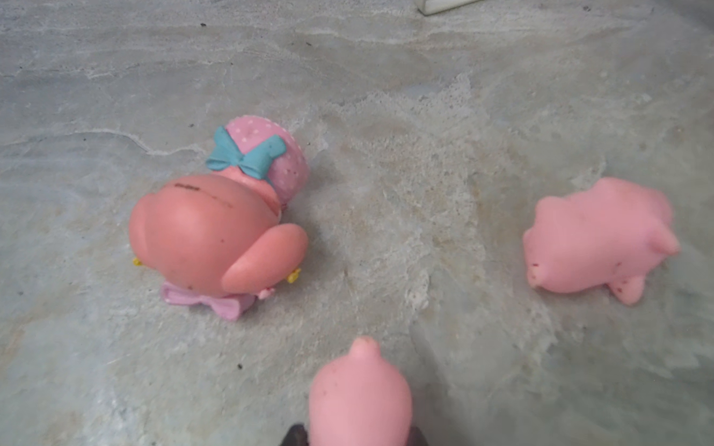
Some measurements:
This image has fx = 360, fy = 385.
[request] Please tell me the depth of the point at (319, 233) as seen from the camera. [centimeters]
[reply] 14.4
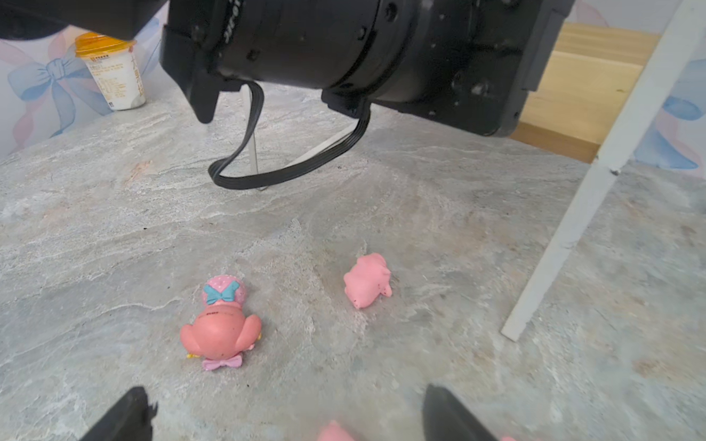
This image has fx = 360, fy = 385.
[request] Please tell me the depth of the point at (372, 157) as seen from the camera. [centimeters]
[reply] 48.1
